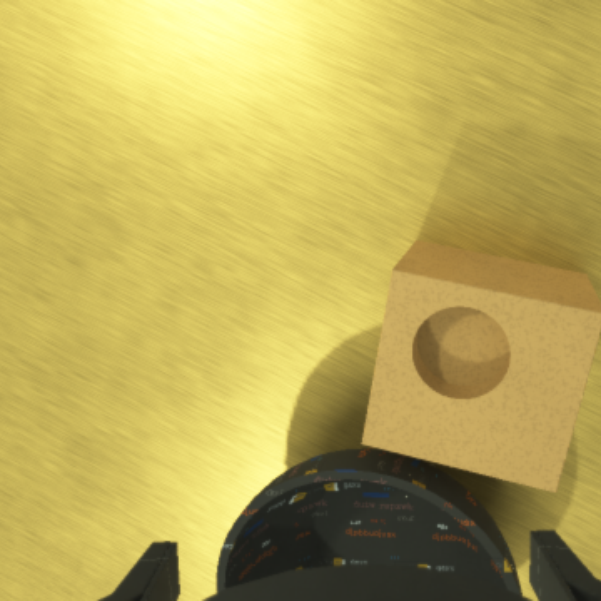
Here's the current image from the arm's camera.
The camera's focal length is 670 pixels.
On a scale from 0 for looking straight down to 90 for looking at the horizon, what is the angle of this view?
23 degrees
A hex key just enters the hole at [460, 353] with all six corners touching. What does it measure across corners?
41 mm
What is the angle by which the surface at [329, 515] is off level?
0 degrees
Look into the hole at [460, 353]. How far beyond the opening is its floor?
15 mm
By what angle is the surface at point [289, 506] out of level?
53 degrees
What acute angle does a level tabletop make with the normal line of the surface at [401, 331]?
90 degrees
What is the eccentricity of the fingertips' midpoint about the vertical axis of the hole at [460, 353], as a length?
12 mm
